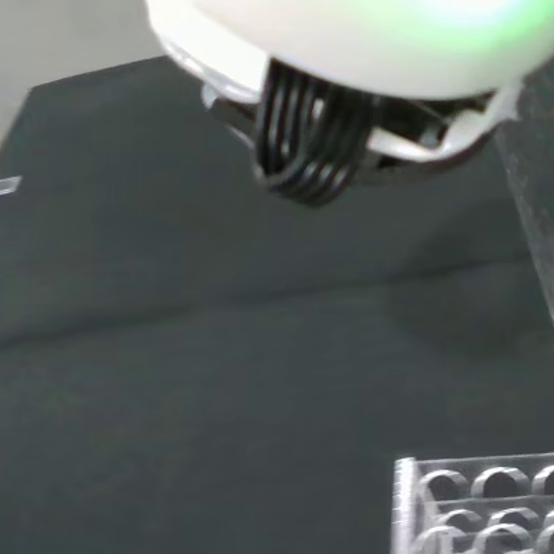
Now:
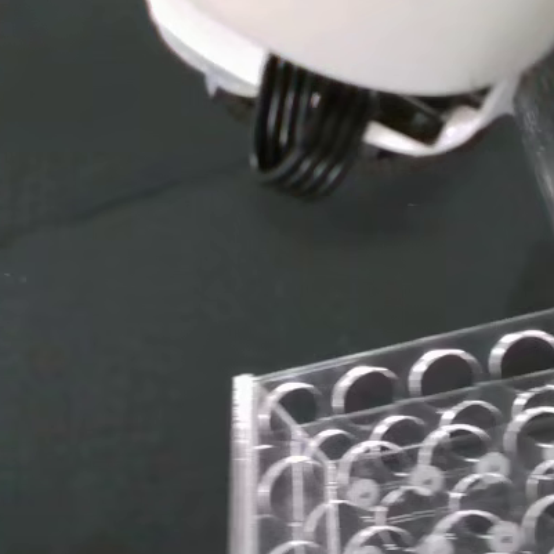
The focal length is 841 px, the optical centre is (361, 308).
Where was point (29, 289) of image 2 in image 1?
[205, 354]
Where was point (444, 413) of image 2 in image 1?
[551, 511]
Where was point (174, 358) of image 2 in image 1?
[323, 429]
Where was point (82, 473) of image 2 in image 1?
[242, 511]
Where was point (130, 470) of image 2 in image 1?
[282, 515]
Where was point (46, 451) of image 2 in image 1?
[213, 489]
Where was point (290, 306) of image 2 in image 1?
[422, 401]
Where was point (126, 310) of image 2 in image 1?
[285, 383]
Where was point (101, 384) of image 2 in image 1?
[261, 441]
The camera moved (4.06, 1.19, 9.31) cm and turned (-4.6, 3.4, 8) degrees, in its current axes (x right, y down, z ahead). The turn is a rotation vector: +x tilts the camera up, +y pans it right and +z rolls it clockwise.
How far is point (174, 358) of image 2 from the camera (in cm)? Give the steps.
Same point in image 1: (323, 429)
Lens distortion: small
Corrected for the turn = (323, 429) rotated by (4.6, -3.4, -8) degrees = (286, 369)
Disparity in x = 286 - 174 = 112 px
Pixels from centre = 286 - 361 = -75 px
Depth = (focal length * move right - pixels from centre * move ahead) / disparity = (841 * 4.06 - (-75) * 9.31) / 112 = (3414.46 - (-698.25)) / 112 = 4112.71 / 112 = 36.7 cm
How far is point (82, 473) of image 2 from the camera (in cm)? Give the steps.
Same point in image 1: (242, 511)
Lens distortion: small
Corrected for the turn = (242, 511) rotated by (4.6, -3.4, -8) degrees = (218, 460)
Disparity in x = 218 - 82 = 136 px
Pixels from centre = 218 - 361 = -143 px
Depth = (focal length * move right - pixels from centre * move ahead) / disparity = (841 * 4.06 - (-143) * 9.31) / 136 = (3414.46 - (-1331.33)) / 136 = 4745.79 / 136 = 34.9 cm
